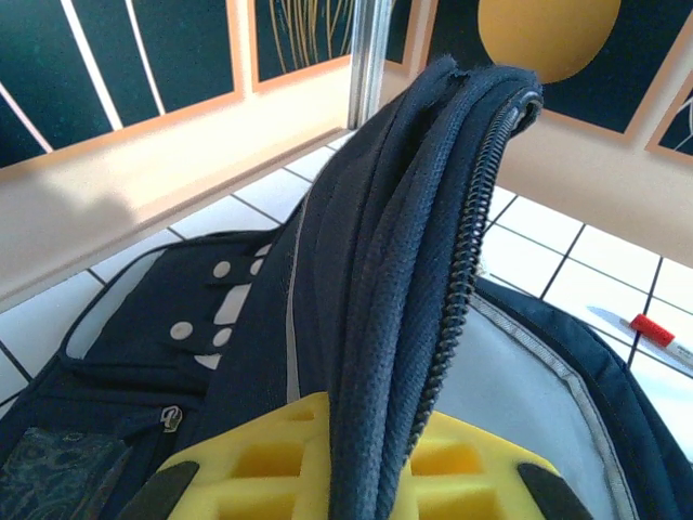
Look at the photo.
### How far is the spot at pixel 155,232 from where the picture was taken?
508 millimetres

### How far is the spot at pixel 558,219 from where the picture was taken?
602 millimetres

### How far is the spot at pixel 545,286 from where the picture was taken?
497 millimetres

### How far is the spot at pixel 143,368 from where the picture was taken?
302 millimetres

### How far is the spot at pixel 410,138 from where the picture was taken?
86 millimetres

